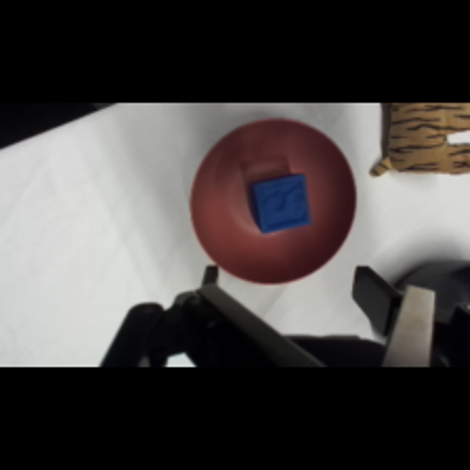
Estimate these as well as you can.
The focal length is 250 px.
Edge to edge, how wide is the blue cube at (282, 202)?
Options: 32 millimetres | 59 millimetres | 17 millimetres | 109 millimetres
59 millimetres
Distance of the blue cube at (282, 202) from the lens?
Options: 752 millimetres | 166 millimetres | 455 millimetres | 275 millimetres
275 millimetres
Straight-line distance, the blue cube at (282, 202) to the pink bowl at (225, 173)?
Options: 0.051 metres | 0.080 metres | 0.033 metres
0.080 metres
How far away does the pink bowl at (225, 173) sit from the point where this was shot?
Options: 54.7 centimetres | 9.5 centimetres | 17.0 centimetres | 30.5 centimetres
30.5 centimetres
